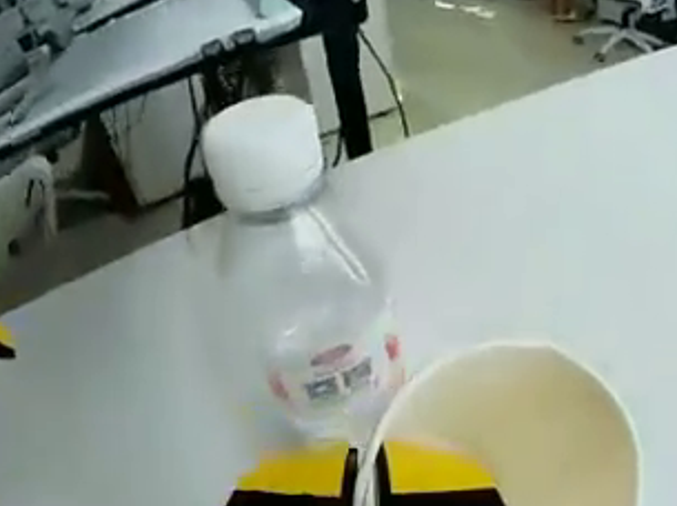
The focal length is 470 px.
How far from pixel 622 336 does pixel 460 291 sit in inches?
4.24

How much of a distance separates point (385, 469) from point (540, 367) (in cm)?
4.9

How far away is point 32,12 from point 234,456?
15.035ft

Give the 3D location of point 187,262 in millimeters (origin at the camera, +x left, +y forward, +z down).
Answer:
(119, 357, 8)

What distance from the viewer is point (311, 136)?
120 millimetres

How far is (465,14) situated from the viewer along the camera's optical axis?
3152 millimetres

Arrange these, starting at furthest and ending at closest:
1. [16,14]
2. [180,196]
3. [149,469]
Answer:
[16,14] > [180,196] > [149,469]

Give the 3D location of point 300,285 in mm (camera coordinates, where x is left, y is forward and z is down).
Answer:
(11, 136, 9)

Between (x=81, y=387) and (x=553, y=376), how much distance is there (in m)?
0.29

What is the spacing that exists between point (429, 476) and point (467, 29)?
3.35 meters

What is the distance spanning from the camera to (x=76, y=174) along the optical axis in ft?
6.88

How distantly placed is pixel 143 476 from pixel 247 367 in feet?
0.31

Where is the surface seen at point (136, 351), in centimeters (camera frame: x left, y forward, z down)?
(13.9, 29.6, 6.9)

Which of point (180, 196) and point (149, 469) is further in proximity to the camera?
point (180, 196)

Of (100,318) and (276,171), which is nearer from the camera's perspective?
(276,171)

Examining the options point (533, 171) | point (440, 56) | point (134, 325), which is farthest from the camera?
point (440, 56)

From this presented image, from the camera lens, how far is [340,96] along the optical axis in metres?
0.52

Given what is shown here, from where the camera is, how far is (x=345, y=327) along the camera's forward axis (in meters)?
0.14

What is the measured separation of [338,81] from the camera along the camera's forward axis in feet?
1.67

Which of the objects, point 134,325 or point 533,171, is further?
point 533,171

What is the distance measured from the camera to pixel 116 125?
1531mm

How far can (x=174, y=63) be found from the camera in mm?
304

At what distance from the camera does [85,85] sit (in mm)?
317
